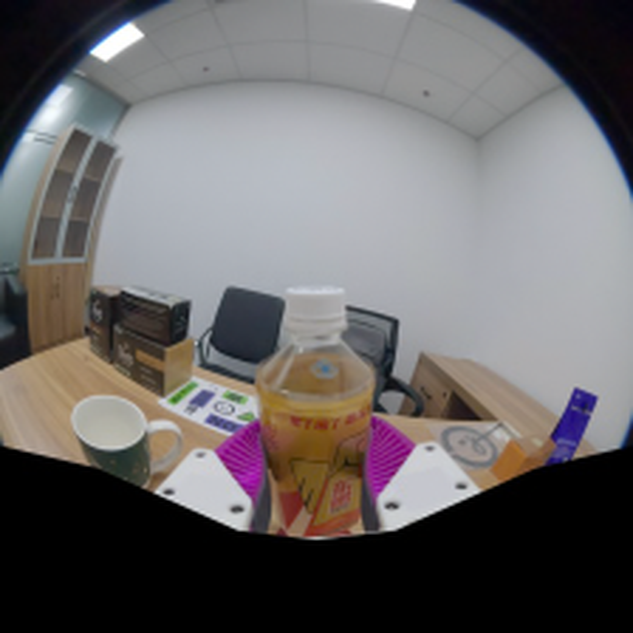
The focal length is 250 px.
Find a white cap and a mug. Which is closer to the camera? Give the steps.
White cap: at (317, 309), depth ≈ 10.0 cm
Mug: at (122, 428), depth ≈ 18.7 cm
Depths: 10.0 < 18.7
Closer: white cap
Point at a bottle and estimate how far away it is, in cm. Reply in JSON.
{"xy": [315, 394], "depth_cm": 9.1}
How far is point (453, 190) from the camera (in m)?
1.435
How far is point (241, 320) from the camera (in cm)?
130.8
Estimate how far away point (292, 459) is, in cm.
9.5
